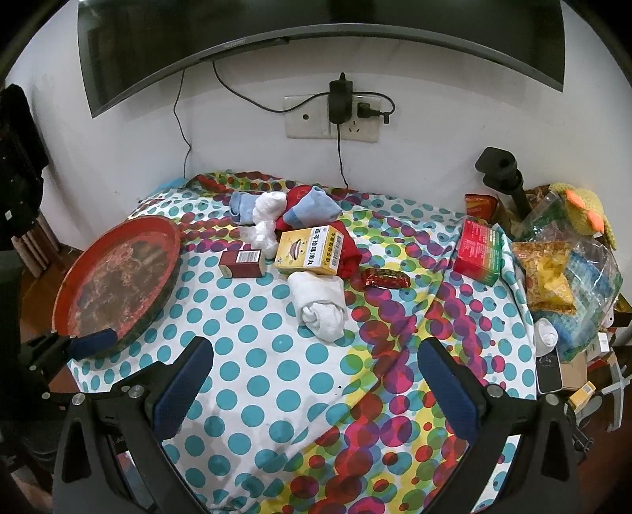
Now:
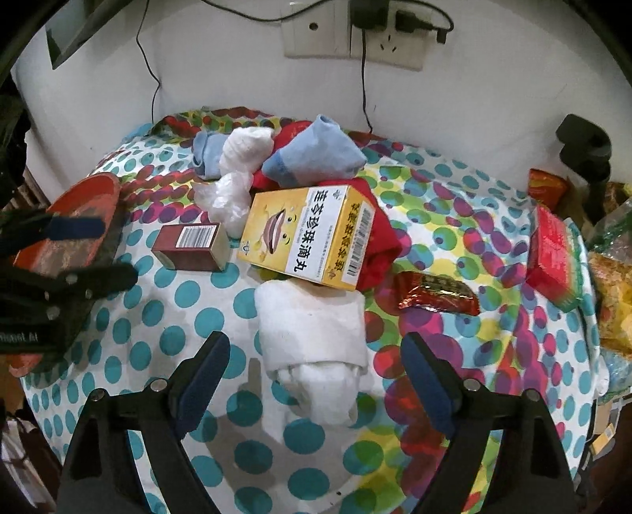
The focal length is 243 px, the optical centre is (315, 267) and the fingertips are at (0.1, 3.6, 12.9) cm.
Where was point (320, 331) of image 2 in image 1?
[322, 289]
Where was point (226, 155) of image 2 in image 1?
[258, 209]
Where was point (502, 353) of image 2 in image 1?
[428, 306]
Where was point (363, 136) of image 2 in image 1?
[342, 191]
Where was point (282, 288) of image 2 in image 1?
[302, 274]
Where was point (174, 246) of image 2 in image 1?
[235, 261]
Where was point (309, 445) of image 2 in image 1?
[320, 359]
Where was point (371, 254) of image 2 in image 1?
[344, 259]
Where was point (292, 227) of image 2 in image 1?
[304, 246]
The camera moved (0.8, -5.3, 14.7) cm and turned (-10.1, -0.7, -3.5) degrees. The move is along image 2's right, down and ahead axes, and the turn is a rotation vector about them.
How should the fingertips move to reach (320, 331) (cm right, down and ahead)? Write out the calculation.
Same point in image 1: (322, 289)
Lens distortion: small
Corrected for the turn = (322, 289) rotated by (10.1, 0.7, 3.5) degrees = (325, 247)
Parallax in y = 247 - 331 = -84 px
Pixels from centre = 247 - 267 = -20 px
Depth = (focal length * move down - pixels from centre * move ahead) / parallax = (243 * (-5.3) - (-20) * 14.7) / (-84) = (-1287.9 - (-294)) / (-84) = -993.9 / (-84) = 11.8 cm
Right of the camera = (x - centre x) * depth / focal length = (320 - 315) * 11.8 / 243 = 0.2 cm
Down from the camera = (y - centre y) * depth / focal length = (331 - 267) * 11.8 / 243 = 3.1 cm
Offset = (right, down, depth) - fingertips = (0.2, 3.1, 11.8) - (0.1, 3.6, 12.9) = (0.1, -0.5, -1.1) cm
Between the fingers? yes
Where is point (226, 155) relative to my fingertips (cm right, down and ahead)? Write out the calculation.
Same point in image 1: (258, 209)
Lens distortion: too large to triangulate
Estimated depth ≈ 20.7 cm
Right of the camera ≈ -8.7 cm
Down from the camera ≈ -10.9 cm
Offset = (right, down, depth) - fingertips = (-8.7, -10.9, 20.7) - (0.1, 3.6, 12.9) = (-8.8, -14.5, 7.8) cm
Between the fingers? no
